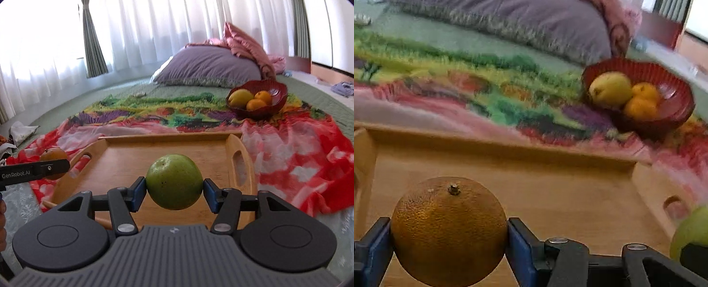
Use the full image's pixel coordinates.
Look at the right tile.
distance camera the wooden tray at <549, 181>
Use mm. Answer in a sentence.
From where the picture was taken, the wooden tray at <549, 181> is about 368 millimeters away.

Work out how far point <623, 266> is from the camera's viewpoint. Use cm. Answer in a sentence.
Seen from the camera, point <623, 266> lies at a depth of 9.5 centimeters.

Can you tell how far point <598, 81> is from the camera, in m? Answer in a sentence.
From the viewpoint of this photo, point <598, 81> is 0.599 meters away.

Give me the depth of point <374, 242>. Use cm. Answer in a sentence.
Point <374, 242> sits 10.7 centimeters from the camera.

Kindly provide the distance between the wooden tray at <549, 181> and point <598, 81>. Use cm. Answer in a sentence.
The distance separating the wooden tray at <549, 181> and point <598, 81> is roughly 28.8 centimeters.

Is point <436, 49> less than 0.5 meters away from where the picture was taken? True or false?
false

